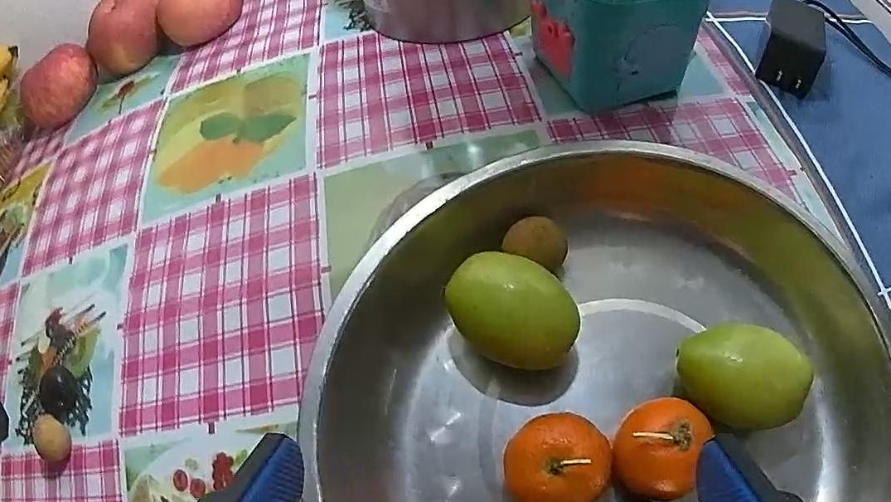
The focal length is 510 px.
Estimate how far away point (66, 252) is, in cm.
24.6
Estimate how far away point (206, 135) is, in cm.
27.3
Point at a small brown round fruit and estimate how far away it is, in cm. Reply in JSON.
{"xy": [537, 239], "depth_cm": 20.3}
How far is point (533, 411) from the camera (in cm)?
19.6
